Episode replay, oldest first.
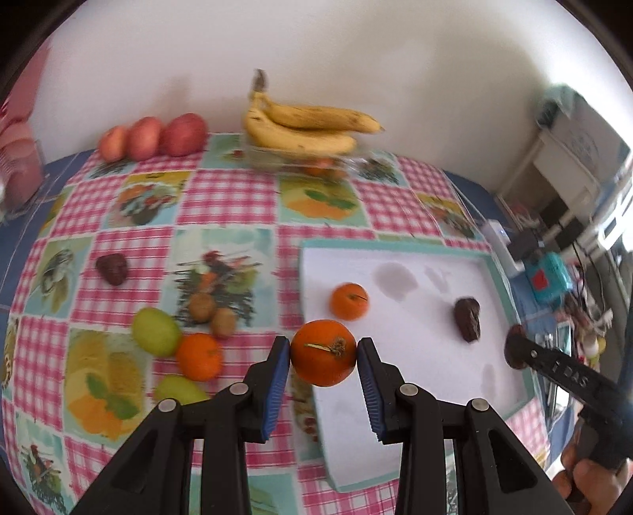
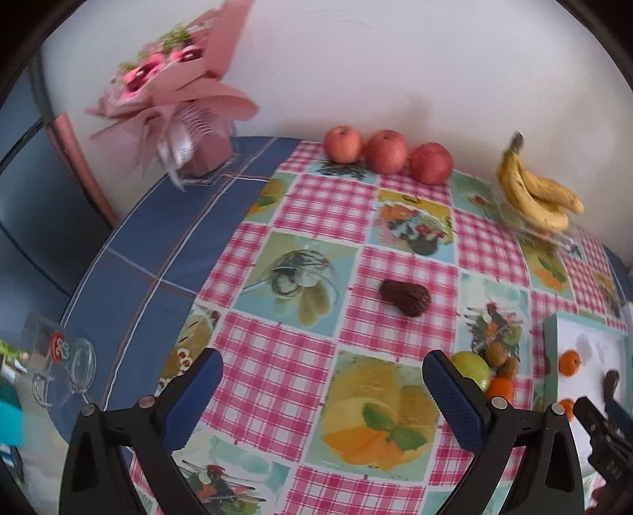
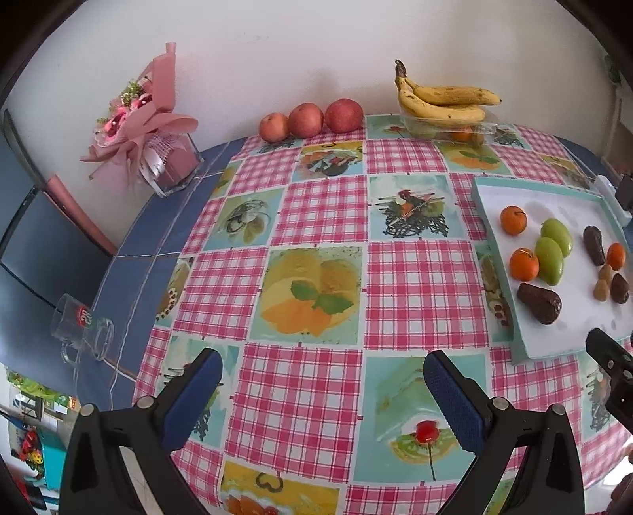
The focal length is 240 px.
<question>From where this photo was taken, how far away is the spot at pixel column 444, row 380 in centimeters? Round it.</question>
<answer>8</answer>
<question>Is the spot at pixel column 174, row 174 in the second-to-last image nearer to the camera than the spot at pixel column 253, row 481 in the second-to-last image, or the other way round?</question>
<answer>spot at pixel column 253, row 481 in the second-to-last image</answer>
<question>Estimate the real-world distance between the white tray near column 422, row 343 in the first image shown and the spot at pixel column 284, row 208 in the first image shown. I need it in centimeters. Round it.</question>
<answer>23</answer>
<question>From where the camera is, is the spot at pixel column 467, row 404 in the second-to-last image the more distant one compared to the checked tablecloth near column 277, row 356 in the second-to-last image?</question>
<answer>No</answer>
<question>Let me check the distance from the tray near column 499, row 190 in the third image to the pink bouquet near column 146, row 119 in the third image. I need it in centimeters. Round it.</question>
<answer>59</answer>
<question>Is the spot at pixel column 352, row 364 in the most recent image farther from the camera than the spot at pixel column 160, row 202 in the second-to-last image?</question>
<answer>No</answer>
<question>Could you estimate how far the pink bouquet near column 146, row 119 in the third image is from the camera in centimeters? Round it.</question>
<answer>29</answer>
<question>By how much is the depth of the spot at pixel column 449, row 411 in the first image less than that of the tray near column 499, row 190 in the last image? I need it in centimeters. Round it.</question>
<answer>19</answer>
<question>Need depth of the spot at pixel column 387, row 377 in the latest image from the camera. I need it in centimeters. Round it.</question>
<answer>20</answer>
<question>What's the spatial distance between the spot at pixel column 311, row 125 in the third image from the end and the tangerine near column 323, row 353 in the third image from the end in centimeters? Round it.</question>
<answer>33</answer>
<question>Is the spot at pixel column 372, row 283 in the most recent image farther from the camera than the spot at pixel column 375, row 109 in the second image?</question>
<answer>No</answer>
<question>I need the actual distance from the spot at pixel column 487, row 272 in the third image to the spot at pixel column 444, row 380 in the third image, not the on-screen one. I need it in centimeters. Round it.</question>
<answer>20</answer>
